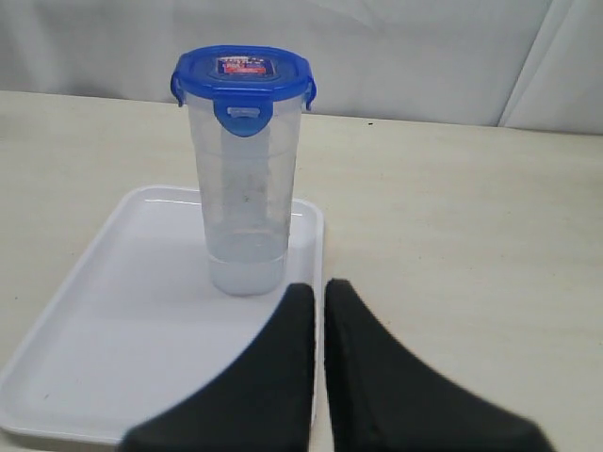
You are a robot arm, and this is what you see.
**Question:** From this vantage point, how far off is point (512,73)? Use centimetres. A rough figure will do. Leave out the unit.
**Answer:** 64

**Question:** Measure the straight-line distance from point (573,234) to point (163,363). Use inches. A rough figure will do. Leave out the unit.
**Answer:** 16

